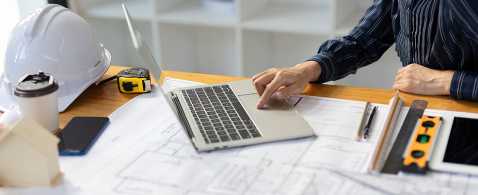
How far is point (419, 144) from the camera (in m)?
0.913
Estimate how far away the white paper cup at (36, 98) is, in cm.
101.7
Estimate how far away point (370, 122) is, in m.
1.022
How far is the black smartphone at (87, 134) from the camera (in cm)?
104.0
